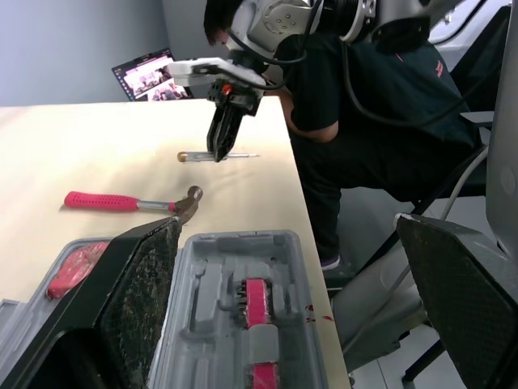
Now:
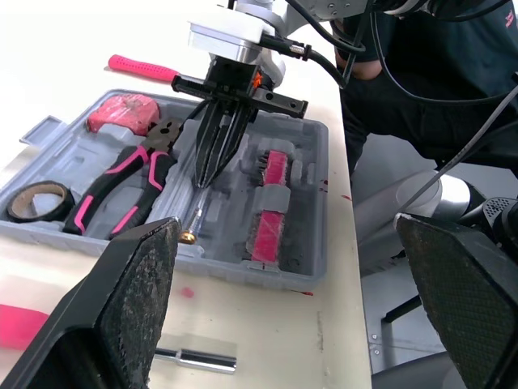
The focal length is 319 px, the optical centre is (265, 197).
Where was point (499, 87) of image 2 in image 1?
[449, 128]
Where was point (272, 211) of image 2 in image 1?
[263, 363]
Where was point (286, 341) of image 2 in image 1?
out of view
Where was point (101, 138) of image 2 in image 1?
hidden
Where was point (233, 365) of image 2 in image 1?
out of view
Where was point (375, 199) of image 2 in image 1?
[365, 279]
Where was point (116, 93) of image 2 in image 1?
[77, 246]
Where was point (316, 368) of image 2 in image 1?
out of view
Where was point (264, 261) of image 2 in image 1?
out of view
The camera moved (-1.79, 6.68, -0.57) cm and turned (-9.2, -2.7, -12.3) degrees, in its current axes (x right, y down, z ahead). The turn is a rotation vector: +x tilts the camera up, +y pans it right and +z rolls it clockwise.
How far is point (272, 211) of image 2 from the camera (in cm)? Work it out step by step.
Match in image 1: (263, 363)
Lens distortion: small
With the camera's turn undone = (263, 363) rotated by (9.2, 2.7, 12.3) degrees = (250, 300)
Shift in y = 300 - 211 = 89 px
Pixels from centre = 300 - 197 = 103 px
Depth = (focal length * move down - pixels from centre * move ahead) / shift = (319 * 6.68 - 103 * (-0.57)) / 89 = (2130.92 - (-58.71)) / 89 = 2189.63 / 89 = 24.6 cm
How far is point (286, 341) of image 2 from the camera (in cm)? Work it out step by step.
Match in image 1: out of view, so can't triangulate
Depth ≈ 19.4 cm
